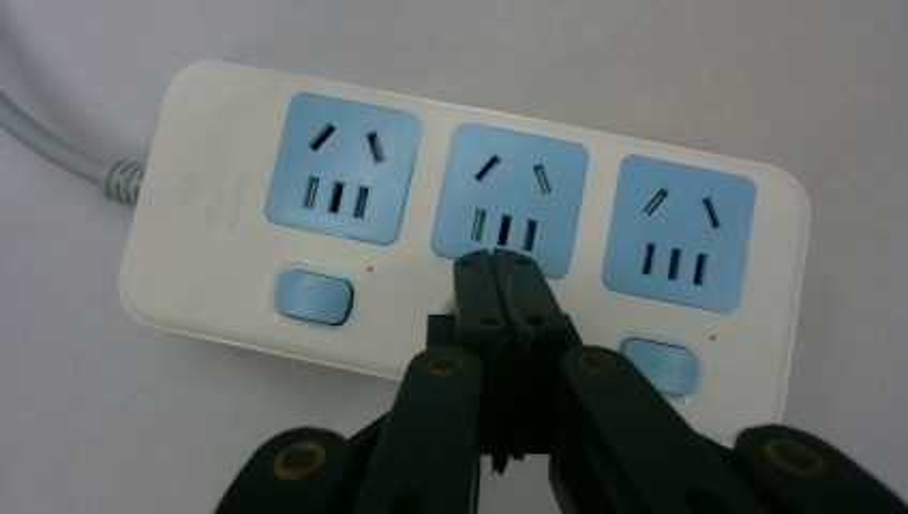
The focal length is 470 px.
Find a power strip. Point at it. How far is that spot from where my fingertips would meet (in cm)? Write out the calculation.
Where the fingertips would meet: pixel (493, 288), depth ~ 11.4 cm
Power strip: pixel (215, 193), depth ~ 11.9 cm
Forward = object depth - fingertip depth = 11.9 - 11.4 = 0.5 cm
Right of the fingertips ~ -7.1 cm
Down from the fingertips ~ -2.4 cm
Distance = sqrt(forward**2 + right**2 + down**2) = sqrt(0.5**2 + (-7.1)**2 + (-2.4)**2) = 7.5 cm
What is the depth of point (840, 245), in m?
0.141
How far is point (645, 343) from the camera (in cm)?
11.2
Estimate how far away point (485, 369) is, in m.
0.075
